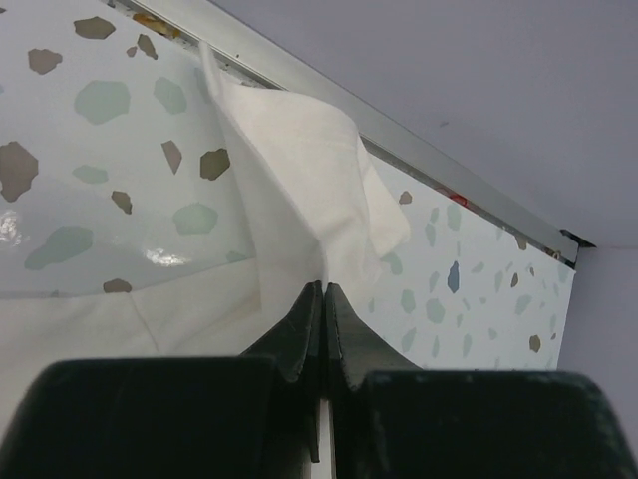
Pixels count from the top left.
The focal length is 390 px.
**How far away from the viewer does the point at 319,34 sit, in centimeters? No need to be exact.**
It's about 19 centimeters away.

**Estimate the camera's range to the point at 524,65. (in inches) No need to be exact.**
Maybe 7 inches.

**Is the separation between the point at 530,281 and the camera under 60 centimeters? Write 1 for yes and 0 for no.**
1

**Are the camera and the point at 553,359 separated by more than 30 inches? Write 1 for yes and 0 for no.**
0

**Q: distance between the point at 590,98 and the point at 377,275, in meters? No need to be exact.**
About 0.14 meters apart.

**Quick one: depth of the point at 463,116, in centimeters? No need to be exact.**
24 centimeters from the camera.

